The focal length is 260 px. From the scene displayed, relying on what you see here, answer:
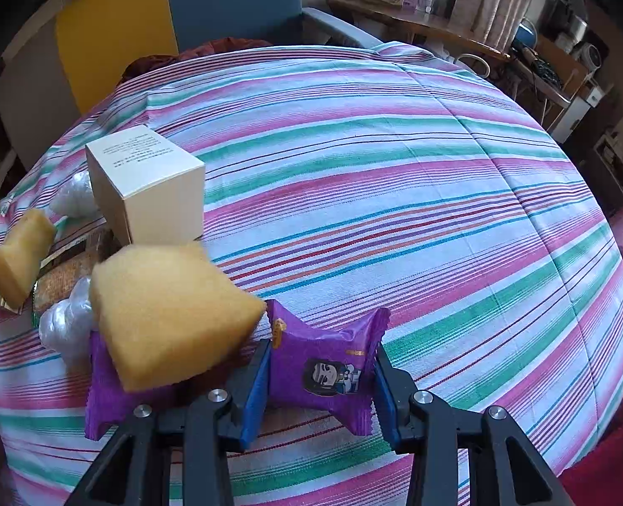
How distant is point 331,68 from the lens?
0.265 meters

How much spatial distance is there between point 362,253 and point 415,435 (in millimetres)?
107

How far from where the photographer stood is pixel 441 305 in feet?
0.444

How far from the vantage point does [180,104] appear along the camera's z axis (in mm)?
229

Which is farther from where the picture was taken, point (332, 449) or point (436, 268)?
point (436, 268)

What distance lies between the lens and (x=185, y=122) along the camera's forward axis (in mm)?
212

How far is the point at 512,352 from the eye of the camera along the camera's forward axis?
11.9 cm

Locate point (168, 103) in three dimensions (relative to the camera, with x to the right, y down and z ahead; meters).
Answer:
(-0.166, -0.178, 0.230)

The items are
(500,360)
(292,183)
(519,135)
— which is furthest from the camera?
(519,135)

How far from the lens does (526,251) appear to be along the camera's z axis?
0.509 feet

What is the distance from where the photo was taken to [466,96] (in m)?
0.267

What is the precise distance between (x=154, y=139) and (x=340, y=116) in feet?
0.517

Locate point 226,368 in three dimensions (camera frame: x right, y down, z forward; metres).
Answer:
(-0.044, 0.058, 0.118)

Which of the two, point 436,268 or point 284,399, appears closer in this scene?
point 284,399

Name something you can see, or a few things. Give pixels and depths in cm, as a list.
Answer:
- purple packet (324, 363): 9.3 cm
- striped desk (404, 174): 18.1 cm
- white carton (149, 186): 10.2 cm

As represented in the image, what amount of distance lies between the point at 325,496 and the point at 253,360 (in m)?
0.085

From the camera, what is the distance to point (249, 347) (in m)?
0.123

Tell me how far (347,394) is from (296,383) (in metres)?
0.021
